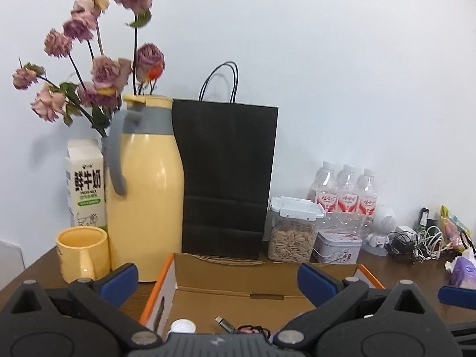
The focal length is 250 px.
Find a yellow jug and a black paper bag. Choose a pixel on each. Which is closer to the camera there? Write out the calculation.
Yellow jug: at (146, 177), depth: about 37.4 cm
Black paper bag: at (224, 141), depth: about 50.0 cm
Depths: 37.4 < 50.0
Answer: yellow jug
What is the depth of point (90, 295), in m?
0.081
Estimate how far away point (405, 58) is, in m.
0.511
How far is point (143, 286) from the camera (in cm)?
40.2
